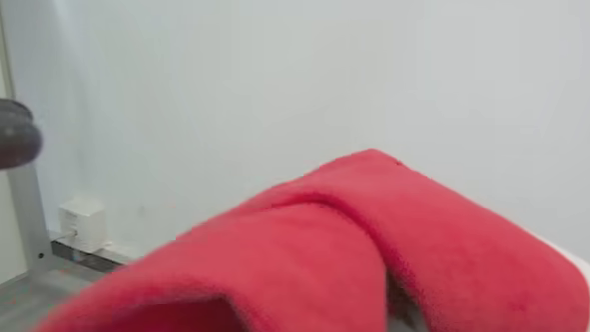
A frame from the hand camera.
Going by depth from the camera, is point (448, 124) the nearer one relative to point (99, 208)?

yes

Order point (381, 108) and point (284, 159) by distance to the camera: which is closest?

point (381, 108)

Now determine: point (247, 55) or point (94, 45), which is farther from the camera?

point (94, 45)

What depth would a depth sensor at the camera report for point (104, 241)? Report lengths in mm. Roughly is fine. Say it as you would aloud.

one thousand one hundred seven millimetres

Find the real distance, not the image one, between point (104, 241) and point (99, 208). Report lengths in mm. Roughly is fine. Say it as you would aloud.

seventy-eight millimetres

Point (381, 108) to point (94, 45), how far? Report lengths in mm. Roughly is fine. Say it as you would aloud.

five hundred sixty-eight millimetres

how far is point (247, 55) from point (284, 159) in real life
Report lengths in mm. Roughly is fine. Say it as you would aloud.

one hundred seventy-one millimetres

